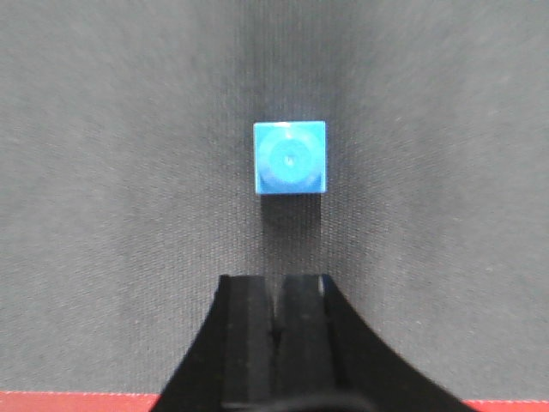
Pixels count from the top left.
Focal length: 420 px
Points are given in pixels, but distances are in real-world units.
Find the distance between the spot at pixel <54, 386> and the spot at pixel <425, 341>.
200mm
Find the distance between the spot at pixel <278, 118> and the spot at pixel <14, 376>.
198mm
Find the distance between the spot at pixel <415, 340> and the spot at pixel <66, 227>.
192mm
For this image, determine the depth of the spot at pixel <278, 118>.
215mm
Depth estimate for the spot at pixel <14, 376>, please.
230mm
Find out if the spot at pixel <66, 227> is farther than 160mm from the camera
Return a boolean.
true
